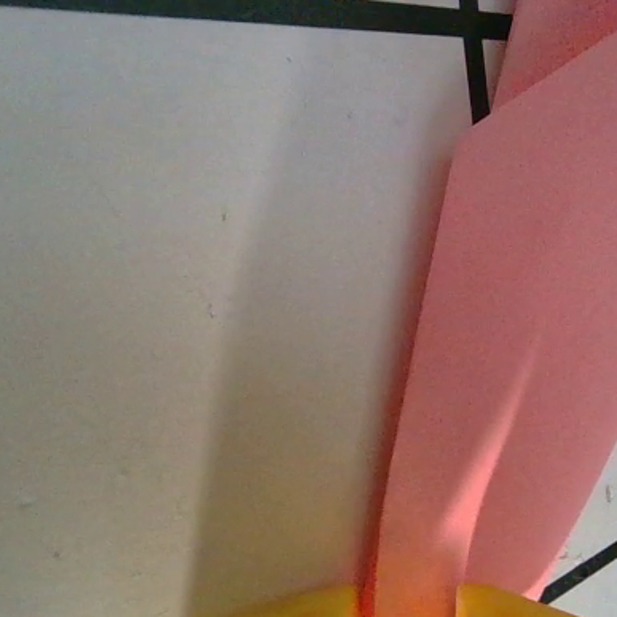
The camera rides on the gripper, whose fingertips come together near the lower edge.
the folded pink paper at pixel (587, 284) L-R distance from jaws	right: 3cm
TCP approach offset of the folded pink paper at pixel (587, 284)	4cm
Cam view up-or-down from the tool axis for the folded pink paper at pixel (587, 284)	up
